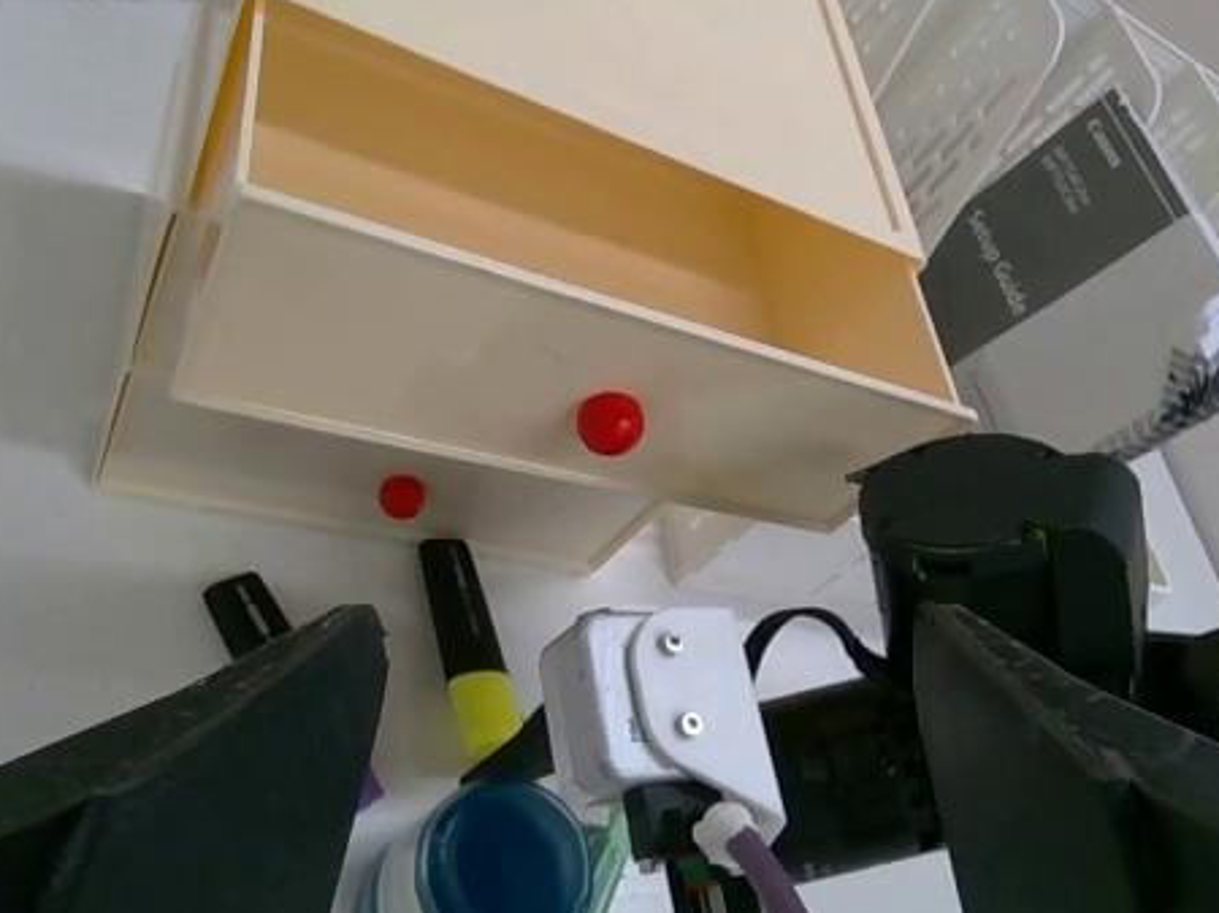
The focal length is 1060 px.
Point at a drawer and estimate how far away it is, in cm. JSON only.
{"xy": [177, 453], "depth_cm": 40.5}
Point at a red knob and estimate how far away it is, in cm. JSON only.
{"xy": [610, 415], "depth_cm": 29.3}
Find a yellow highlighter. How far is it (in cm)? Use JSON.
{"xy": [486, 700], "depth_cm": 43.4}
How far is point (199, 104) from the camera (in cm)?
30.1
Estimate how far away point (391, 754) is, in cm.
42.7
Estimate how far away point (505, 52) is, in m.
0.295
